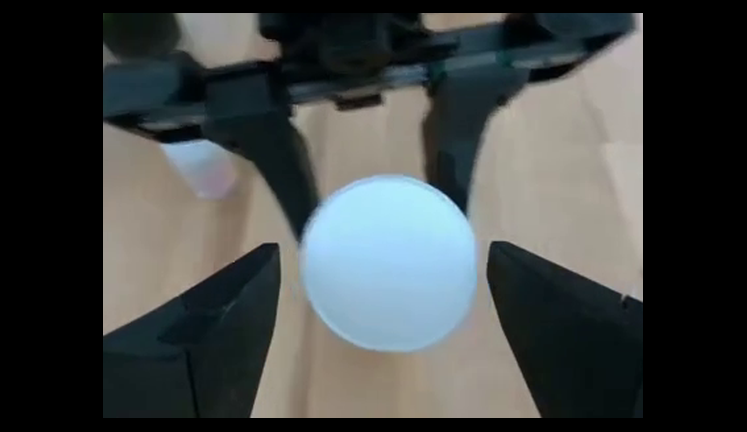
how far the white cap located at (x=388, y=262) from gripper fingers 2 millimeters.
